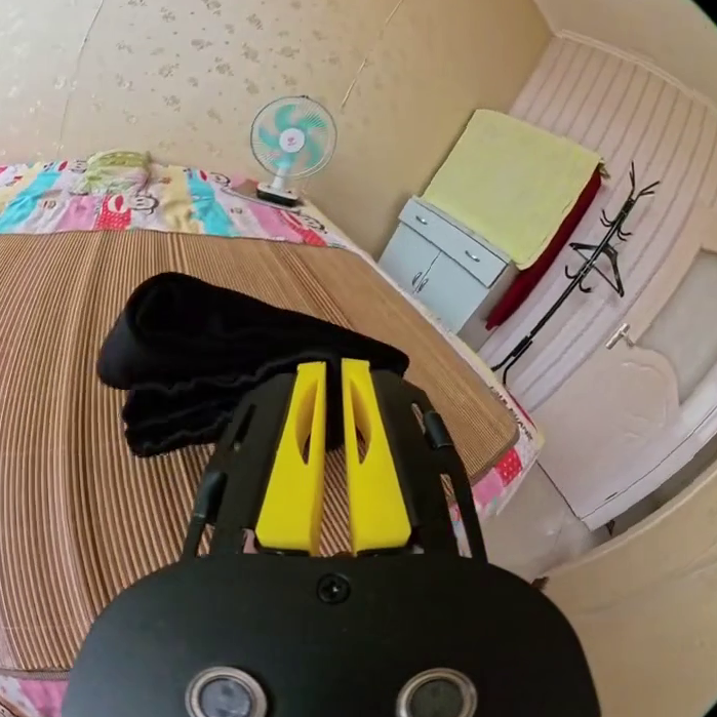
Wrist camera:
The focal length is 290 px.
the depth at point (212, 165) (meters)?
The camera sees point (212, 165) at a depth of 1.088 m.

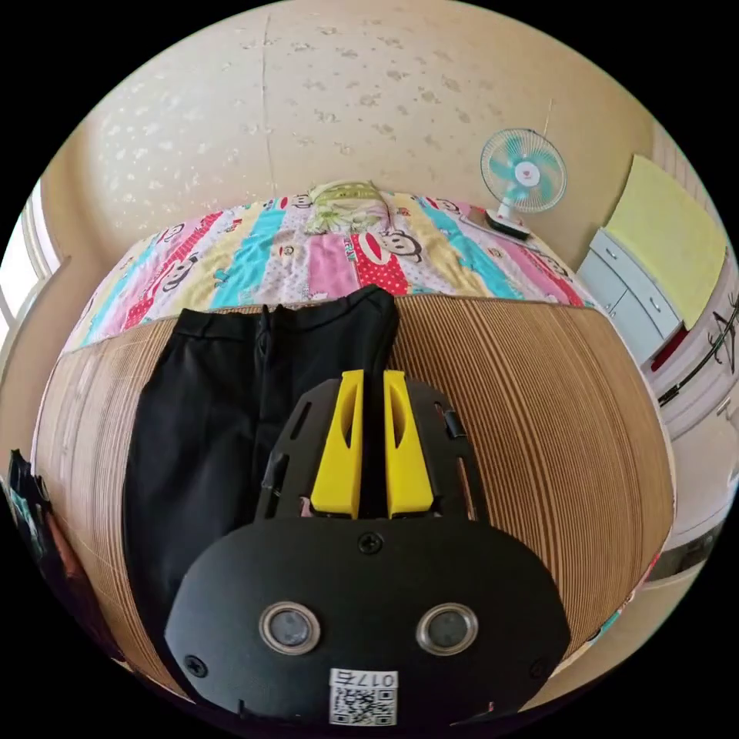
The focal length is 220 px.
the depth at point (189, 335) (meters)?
The camera sees point (189, 335) at a depth of 0.280 m.

